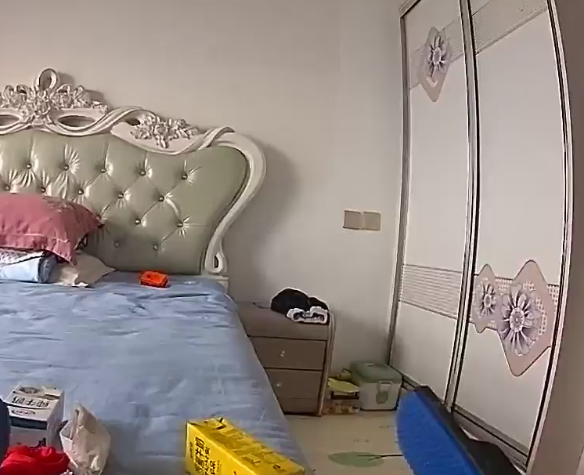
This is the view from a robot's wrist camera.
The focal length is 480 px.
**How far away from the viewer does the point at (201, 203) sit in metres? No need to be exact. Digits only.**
2.1

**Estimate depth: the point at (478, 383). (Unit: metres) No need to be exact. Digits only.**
1.7

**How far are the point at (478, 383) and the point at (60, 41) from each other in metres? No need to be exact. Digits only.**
2.5

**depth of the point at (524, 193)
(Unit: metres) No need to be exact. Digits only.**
1.5

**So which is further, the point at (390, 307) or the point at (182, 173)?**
point at (390, 307)

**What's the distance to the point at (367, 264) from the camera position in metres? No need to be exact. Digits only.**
2.4

